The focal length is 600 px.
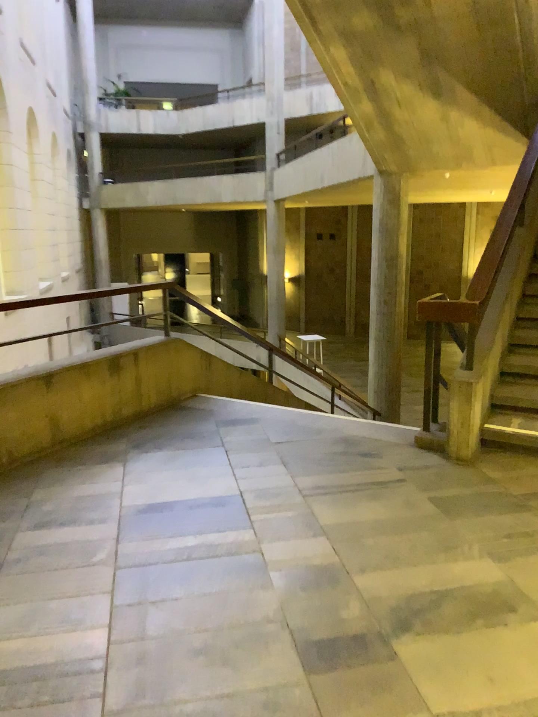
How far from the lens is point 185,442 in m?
3.78

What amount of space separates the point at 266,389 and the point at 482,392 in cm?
189

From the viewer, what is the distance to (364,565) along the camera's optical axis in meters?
2.39

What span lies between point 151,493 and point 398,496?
4.12ft

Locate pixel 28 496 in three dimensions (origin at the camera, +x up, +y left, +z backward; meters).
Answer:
(-0.74, 1.22, -3.04)

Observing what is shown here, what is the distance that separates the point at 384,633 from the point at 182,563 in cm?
85

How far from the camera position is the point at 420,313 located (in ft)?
11.7

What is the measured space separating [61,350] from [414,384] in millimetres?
2444

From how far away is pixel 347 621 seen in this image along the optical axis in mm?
2055

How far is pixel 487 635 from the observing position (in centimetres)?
197

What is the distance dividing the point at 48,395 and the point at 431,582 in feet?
8.12

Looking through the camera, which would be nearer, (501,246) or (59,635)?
(59,635)

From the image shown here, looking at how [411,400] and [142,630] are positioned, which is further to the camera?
[411,400]

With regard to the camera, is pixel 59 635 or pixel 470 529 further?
pixel 470 529

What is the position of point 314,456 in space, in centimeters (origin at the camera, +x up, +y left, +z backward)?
(-63, -27, -355)

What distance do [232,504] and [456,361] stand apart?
5.79ft

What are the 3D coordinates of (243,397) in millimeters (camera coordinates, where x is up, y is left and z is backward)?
(-376, 192, -4754)

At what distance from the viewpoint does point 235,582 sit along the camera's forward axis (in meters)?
2.29

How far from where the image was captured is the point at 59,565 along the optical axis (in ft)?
7.87

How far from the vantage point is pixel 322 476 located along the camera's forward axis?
3.26m

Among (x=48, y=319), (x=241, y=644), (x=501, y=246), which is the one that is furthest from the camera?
(x=48, y=319)

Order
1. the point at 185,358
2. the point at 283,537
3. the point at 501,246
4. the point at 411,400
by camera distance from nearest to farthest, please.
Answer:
the point at 283,537
the point at 501,246
the point at 411,400
the point at 185,358

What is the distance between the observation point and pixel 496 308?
3.46 meters
